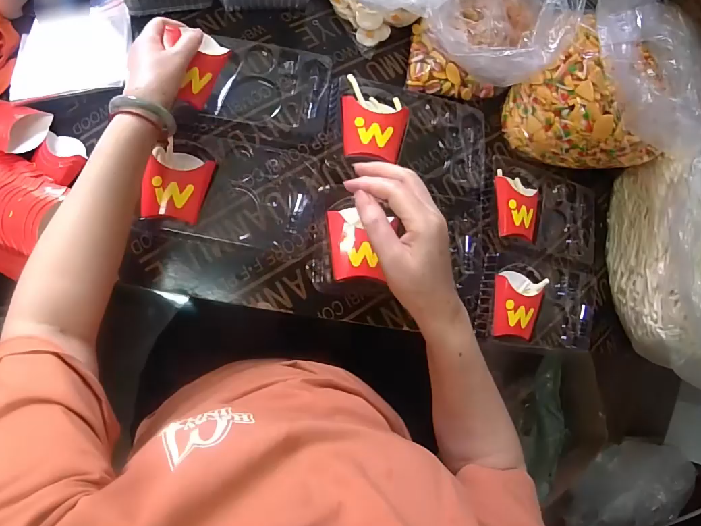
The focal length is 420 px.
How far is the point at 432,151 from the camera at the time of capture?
1.660ft

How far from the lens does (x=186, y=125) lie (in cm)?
43.3

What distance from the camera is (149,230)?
414mm

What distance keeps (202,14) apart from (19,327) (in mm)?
443

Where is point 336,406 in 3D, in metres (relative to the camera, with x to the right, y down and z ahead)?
(-0.009, 0.132, 0.367)

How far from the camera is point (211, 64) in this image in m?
0.376

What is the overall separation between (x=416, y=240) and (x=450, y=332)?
0.278 feet

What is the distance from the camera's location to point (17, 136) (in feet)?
1.129

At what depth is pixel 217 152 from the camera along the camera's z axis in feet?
1.441

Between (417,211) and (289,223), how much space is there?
171mm

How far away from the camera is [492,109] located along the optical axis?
0.541 metres

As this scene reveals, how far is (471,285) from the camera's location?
0.502 meters

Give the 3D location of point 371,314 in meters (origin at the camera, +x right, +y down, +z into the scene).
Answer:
(0.024, 0.058, 0.469)

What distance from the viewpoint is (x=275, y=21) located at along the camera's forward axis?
18.95 inches

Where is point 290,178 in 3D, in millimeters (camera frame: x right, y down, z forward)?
(-65, -95, 451)

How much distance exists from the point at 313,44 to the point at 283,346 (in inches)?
20.44

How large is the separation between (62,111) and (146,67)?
0.618ft
